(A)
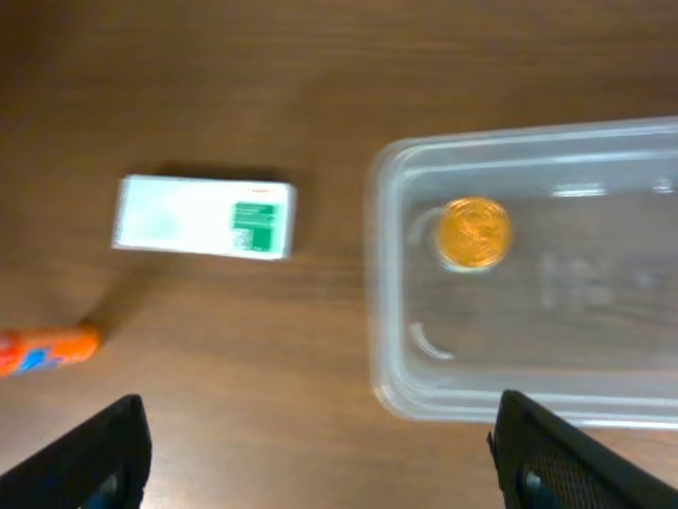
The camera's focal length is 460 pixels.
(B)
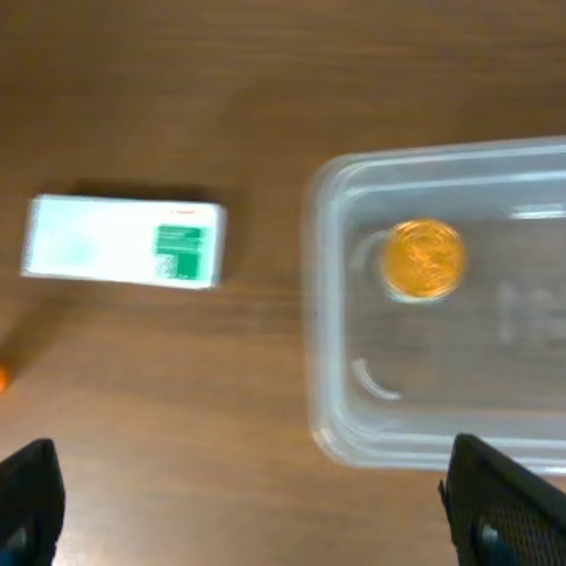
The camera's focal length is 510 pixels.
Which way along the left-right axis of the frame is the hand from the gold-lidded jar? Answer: Left.
